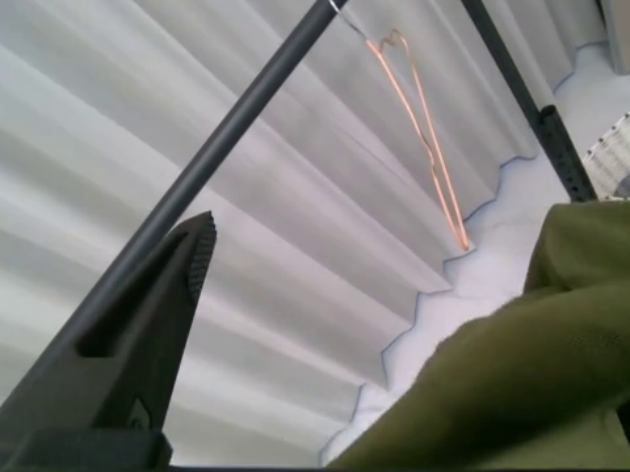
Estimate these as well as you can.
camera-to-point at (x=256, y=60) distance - 3.4 feet
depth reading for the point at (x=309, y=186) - 3.9 feet
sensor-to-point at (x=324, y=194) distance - 4.0 feet
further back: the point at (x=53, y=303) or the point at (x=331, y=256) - The point at (x=331, y=256)
